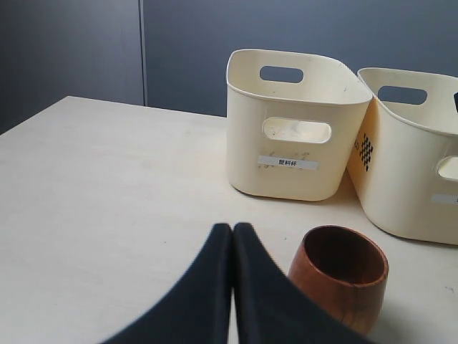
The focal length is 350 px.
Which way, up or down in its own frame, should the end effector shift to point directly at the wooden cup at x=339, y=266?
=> Down
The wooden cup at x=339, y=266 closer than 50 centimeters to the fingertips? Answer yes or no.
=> Yes
